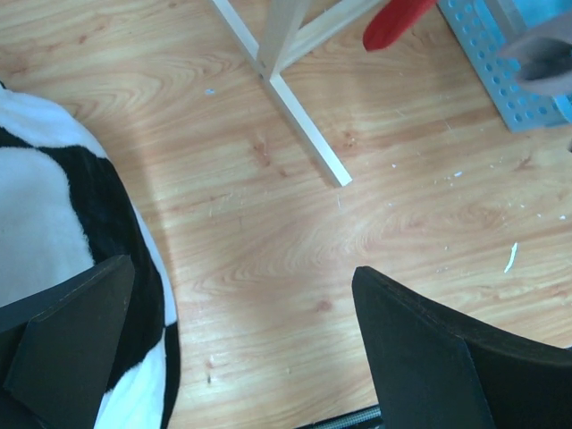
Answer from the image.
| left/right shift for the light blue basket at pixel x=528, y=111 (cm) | right by 27.7 |
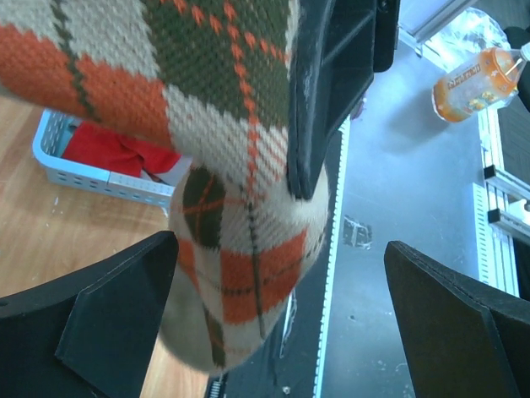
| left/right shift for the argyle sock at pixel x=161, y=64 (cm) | left by 2.4 |
